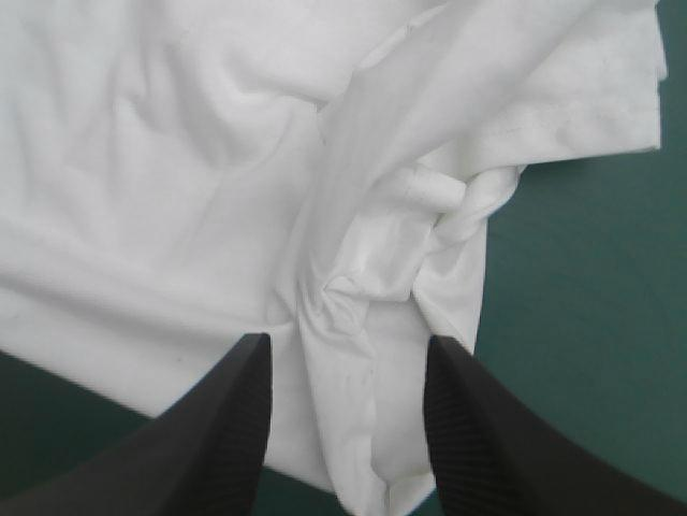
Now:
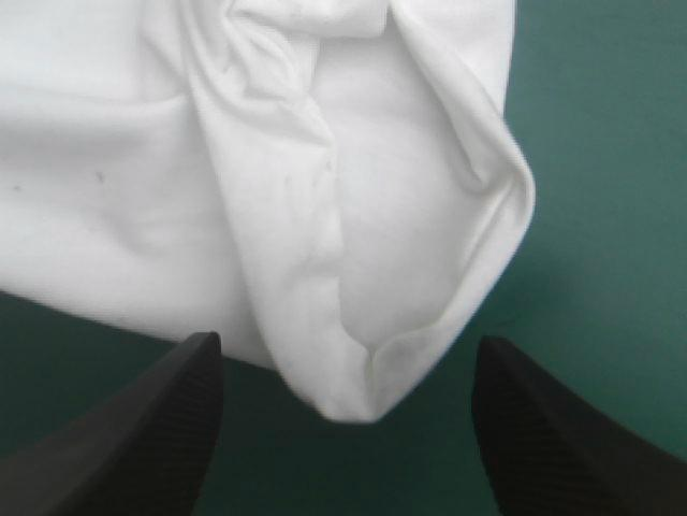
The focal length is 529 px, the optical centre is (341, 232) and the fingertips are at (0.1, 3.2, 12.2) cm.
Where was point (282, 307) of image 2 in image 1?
[340, 455]
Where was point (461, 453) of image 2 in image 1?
out of view
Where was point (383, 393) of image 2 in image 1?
[396, 512]
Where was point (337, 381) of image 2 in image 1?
[368, 501]
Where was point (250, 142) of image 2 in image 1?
[329, 355]
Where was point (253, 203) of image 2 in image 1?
[328, 391]
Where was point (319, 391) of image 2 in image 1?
[357, 507]
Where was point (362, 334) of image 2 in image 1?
[383, 474]
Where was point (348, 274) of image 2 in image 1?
[374, 433]
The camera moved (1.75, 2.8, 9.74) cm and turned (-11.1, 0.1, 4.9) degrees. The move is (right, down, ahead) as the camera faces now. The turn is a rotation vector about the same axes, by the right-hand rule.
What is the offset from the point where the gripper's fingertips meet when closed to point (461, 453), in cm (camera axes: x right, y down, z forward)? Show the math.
In image 1: out of view, so can't triangulate
Depth ≈ 15.1 cm
Right of the camera = (x - centre x) × depth / focal length = (461 - 341) × 15.1 / 529 = 3.4 cm
Down from the camera = (y - centre y) × depth / focal length = (453 - 232) × 15.1 / 529 = 6.3 cm
From the fingertips = (right, down, depth) - fingertips = (3.4, 6.3, 15.1) - (0.1, 3.2, 12.2) = (3.3, 3.1, 2.9) cm
If I closed now, would that point be between the fingertips? no
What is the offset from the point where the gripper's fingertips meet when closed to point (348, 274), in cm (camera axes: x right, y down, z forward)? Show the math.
In image 1: (374, 433)
Lens distortion: small
With the camera's turn undone = (374, 433) rotated by (11.1, -0.1, -4.9) degrees = (383, 319)
Shift in y = 319 - 274 = 45 px
Pixels from centre = 319 - 232 = 87 px
Depth = (focal length × move down - pixels from centre × move ahead) / shift = (529 × 2.8 - 87 × 9.74) / 45 = (1481.2 - 847.38) / 45 = 633.82 / 45 = 14.1 cm
Right of the camera = (x - centre x) × depth / focal length = (348 - 341) × 14.1 / 529 = 0.2 cm
Down from the camera = (y - centre y) × depth / focal length = (274 - 232) × 14.1 / 529 = 1.1 cm
From the fingertips = (right, down, depth) - fingertips = (0.2, 1.1, 14.1) - (0.1, 3.2, 12.2) = (0.1, -2.1, 1.9) cm
If I closed now, would that point be between the fingertips? no
